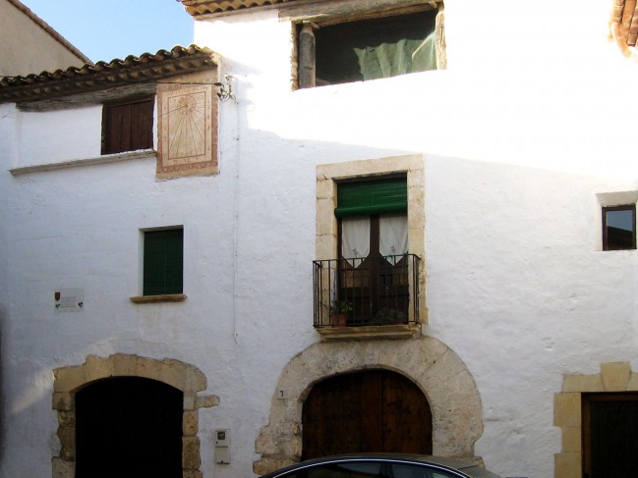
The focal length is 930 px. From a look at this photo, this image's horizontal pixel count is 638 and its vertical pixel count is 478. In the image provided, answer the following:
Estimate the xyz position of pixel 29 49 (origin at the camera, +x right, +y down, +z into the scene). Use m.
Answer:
(-5.99, -3.93, 19.35)

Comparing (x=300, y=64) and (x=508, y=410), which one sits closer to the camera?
(x=508, y=410)

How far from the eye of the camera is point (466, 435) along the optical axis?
10.8 m

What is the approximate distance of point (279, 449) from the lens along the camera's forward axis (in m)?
11.7

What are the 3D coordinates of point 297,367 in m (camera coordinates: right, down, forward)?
(-0.27, 1.64, 11.75)

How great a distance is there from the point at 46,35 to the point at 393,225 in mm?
11516

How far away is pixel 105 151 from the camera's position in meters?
13.5

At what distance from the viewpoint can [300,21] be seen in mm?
12609

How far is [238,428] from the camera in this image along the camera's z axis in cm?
1197

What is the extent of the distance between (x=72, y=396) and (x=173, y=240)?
2614 mm

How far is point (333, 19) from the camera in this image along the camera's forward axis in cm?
1249

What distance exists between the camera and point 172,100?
1310cm

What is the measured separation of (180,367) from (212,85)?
387 centimetres

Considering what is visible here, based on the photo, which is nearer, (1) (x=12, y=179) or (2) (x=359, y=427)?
(2) (x=359, y=427)

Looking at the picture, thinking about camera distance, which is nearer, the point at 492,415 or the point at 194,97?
the point at 492,415

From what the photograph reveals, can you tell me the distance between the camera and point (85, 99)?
1370 cm

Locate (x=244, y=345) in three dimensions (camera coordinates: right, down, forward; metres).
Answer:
(-0.98, 1.40, 12.11)

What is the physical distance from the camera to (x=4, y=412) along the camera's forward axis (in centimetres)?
1331

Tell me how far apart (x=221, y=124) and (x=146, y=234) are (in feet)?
6.21

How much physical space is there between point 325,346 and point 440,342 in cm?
148

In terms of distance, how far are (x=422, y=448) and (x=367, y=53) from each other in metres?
5.25
